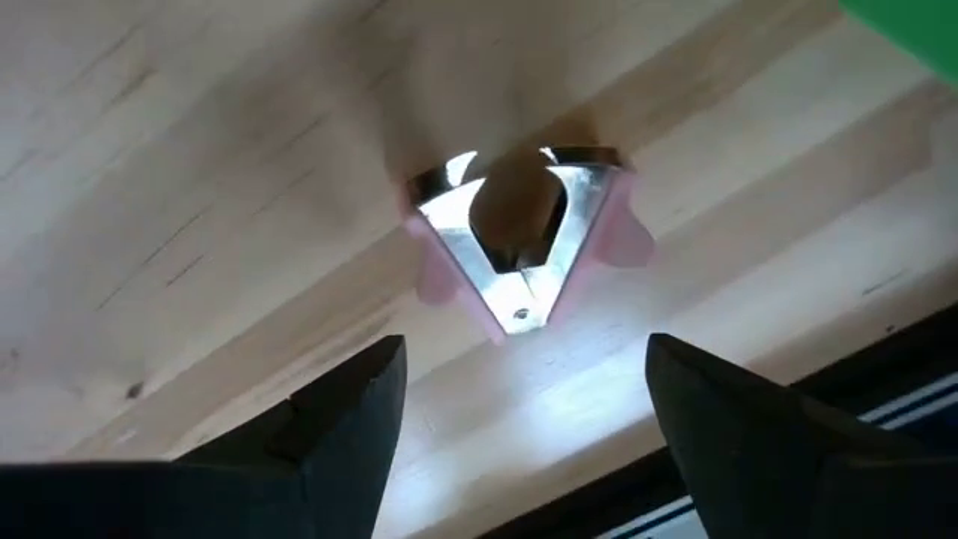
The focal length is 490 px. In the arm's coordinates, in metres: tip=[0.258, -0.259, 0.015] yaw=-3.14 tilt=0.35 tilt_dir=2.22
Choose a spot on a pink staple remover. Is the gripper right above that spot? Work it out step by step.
Pink staple remover: at (515, 238)
Where the gripper would land: (521, 322)
Offset right in the picture ≈ 0.001 m
Offset up in the picture ≈ 0.017 m
Picture right, in the arm's axes = (cos(yaw), sin(yaw)) = (cos(-3.14), sin(-3.14)) = (-1.000, -0.002)
Picture up, in the arm's axes = (-sin(yaw), cos(yaw)) = (0.002, -1.000)
Move = offset right × picture right + offset up × picture up = 0.001 × (-1.000, -0.002) + 0.017 × (0.002, -1.000) = (-0.001, -0.017) m
Target = tip + move = (0.258, -0.259) + (-0.001, -0.017) = (0.257, -0.276) m
Length of the move = √((-0.001)² + (-0.017)²) = 0.017 m
Lined up (within 0.02 m)? 0.017 < 0.02, so yes
